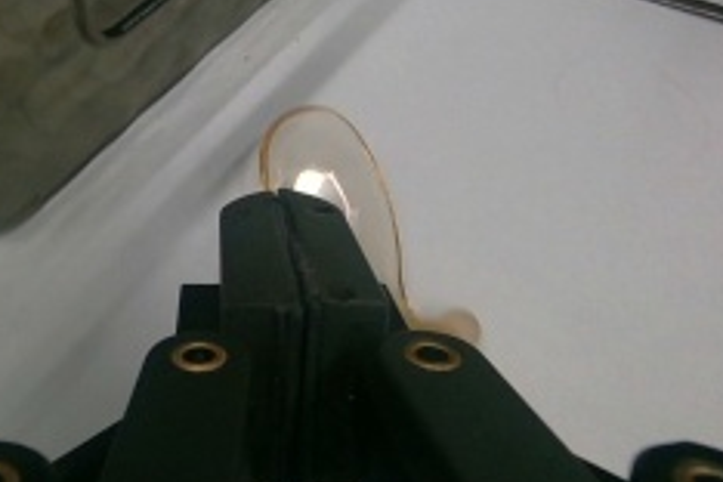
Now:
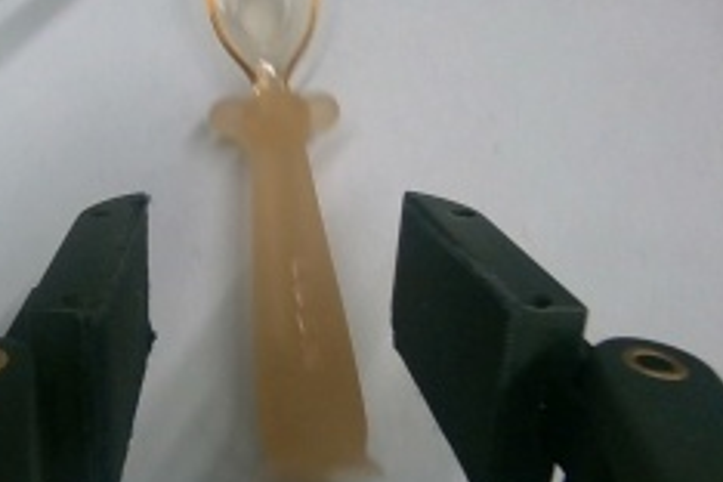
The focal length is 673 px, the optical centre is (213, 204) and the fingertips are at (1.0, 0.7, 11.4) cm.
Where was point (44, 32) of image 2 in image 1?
[240, 179]
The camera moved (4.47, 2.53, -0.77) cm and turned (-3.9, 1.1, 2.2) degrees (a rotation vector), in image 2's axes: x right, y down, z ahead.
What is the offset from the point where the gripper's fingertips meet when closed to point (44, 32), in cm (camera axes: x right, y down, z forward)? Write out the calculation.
In image 1: (240, 179)
Lens distortion: small
Corrected for the turn = (240, 179) rotated by (3.9, -1.1, -2.2) degrees = (225, 132)
Shift in x = 225 - 44 = 181 px
Pixels from centre = 225 - 213 = 12 px
Depth = (focal length × move right - pixels from centre × move ahead) / shift = (673 × 4.47 - 12 × (-0.77)) / 181 = (3008.31 - (-9.24)) / 181 = 3017.55 / 181 = 16.7 cm
Right of the camera = (x - centre x) × depth / focal length = (44 - 213) × 16.7 / 673 = -4.2 cm
Down from the camera = (y - centre y) × depth / focal length = (32 - 204) × 16.7 / 673 = -4.3 cm
Offset = (right, down, depth) - fingertips = (-4.2, -4.3, 16.7) - (1.0, 0.7, 11.4) = (-5.2, -5.0, 5.3) cm
Would the fingertips close on that exact spot? no
